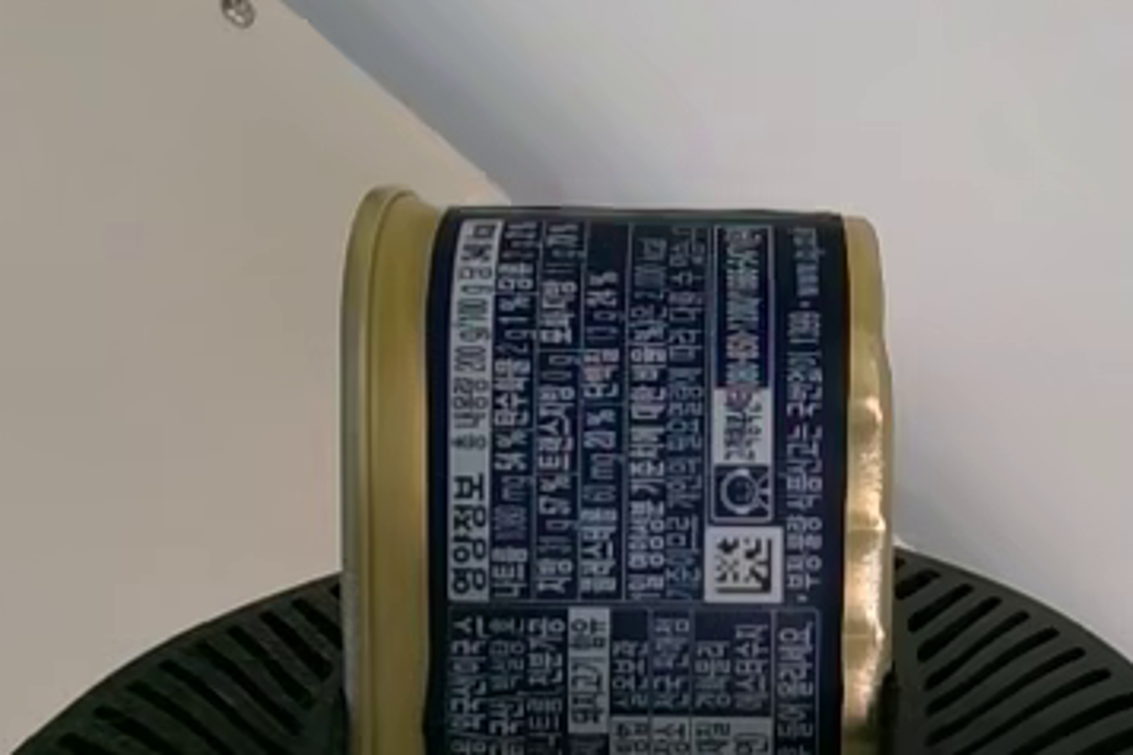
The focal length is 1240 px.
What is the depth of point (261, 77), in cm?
52.9
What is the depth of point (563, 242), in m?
0.106
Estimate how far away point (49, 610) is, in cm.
42.5
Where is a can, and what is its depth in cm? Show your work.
Pixel: (620, 417)
Edge pixels: (347, 670), (887, 670)
Size in pixels = 887 - 347 = 540 px
Physical size ≈ 4.6 cm
Distance = focal length * physical size / size in pixels = 1240 * 4.6 / 540 = 10.6 cm
